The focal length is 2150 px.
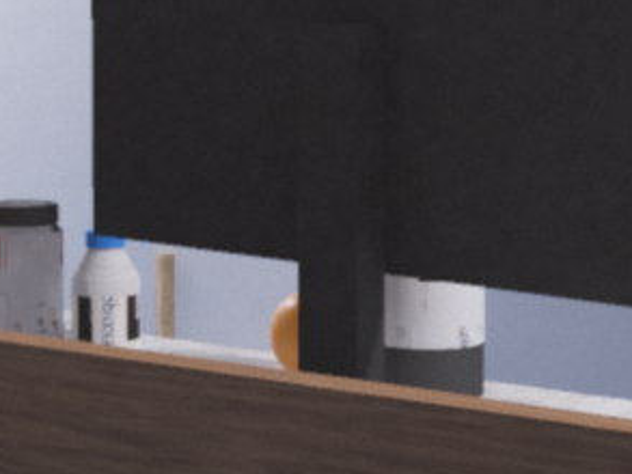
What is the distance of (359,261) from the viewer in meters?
1.363

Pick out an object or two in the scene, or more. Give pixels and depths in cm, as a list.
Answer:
- monitor [423,5]: 133.8 cm
- bottle [106,296]: 163.3 cm

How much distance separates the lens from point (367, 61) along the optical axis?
1.354 metres

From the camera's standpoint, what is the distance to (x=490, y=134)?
1305 millimetres

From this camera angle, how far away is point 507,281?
1305mm
